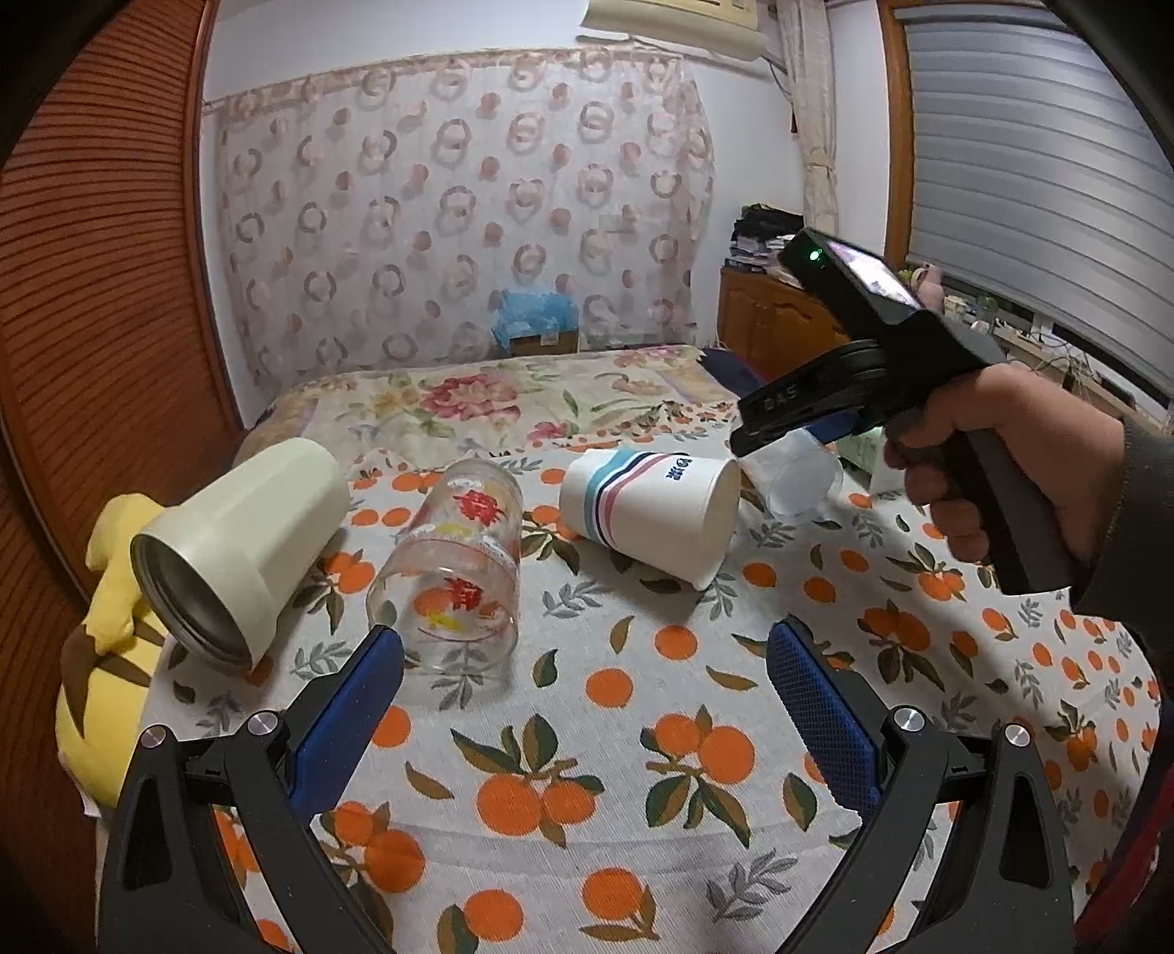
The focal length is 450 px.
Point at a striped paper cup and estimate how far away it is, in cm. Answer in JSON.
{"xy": [650, 511], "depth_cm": 21.8}
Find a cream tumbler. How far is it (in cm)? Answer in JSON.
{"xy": [235, 547], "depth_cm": 16.0}
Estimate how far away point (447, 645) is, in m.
0.20
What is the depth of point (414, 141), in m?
1.38
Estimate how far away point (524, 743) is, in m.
0.17
